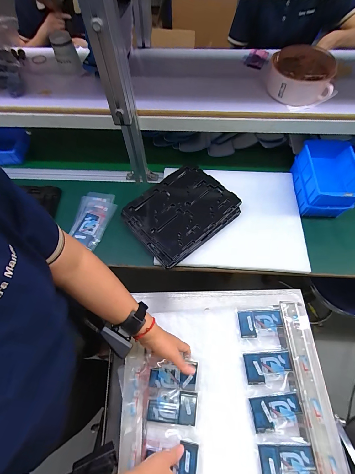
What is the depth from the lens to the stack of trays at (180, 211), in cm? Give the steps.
Edges: (142, 244), (220, 182)
Physical size across the view ~ 29.4 cm
Apparent size = sqrt((220 - 142)**2 + (244 - 182)**2) = 100 px
Focal length ~ 230 px
Distance = focal length * physical size / apparent size = 230 * 29.4 / 100 = 67.6 cm
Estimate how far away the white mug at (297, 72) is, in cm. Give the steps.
Edges: (265, 74), (335, 74)
Physical size across the view ~ 17.5 cm
Apparent size = 335 - 265 = 70 px
Distance = focal length * physical size / apparent size = 230 * 17.5 / 70 = 57.5 cm
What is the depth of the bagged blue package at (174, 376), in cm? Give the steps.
Edges: (149, 373), (196, 376)
Physical size across the view ~ 10.4 cm
Apparent size = sqrt((196 - 149)**2 + (376 - 373)**2) = 47 px
Distance = focal length * physical size / apparent size = 230 * 10.4 / 47 = 50.9 cm
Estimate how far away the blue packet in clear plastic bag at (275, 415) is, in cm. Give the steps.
Edges: (252, 417), (300, 407)
Physical size across the view ~ 10.6 cm
Apparent size = sqrt((300 - 252)**2 + (417 - 407)**2) = 49 px
Distance = focal length * physical size / apparent size = 230 * 10.6 / 49 = 49.8 cm
